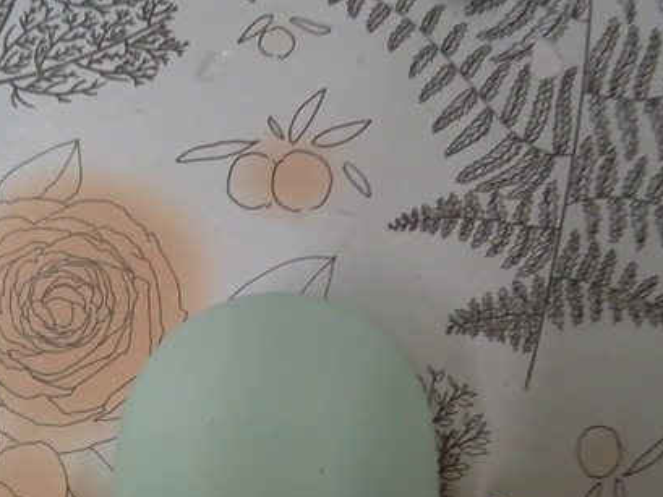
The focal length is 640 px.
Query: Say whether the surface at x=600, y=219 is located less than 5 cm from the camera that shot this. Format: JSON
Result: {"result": false}
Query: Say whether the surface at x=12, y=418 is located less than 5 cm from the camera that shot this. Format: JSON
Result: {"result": false}
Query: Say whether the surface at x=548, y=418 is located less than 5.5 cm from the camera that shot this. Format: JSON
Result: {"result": false}
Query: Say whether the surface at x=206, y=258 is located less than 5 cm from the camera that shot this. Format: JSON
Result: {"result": false}
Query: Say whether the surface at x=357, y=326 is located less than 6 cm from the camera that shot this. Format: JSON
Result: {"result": false}
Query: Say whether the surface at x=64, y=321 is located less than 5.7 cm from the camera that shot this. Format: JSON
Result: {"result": false}
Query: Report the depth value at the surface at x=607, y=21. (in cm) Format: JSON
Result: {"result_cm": 11.9}
